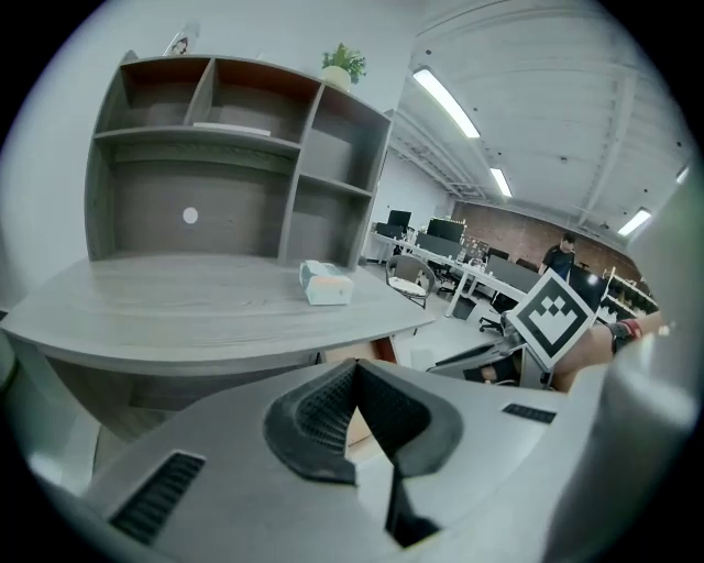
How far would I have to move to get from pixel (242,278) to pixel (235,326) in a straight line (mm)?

157 mm.

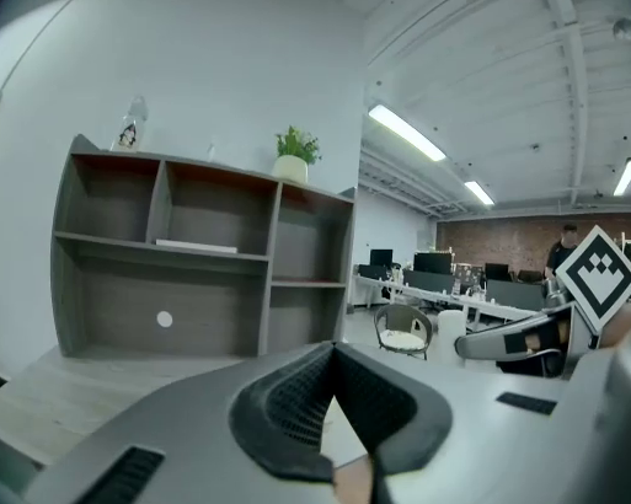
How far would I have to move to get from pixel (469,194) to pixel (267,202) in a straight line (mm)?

4357 mm.

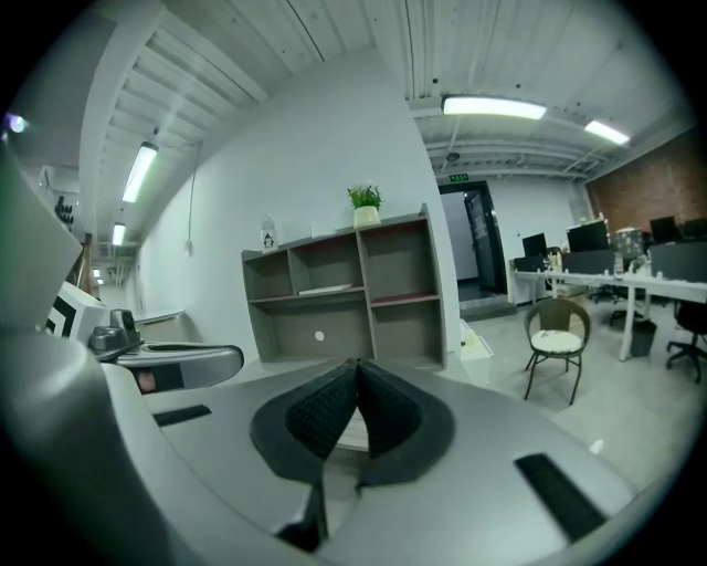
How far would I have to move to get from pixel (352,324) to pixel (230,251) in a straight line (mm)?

890 mm.

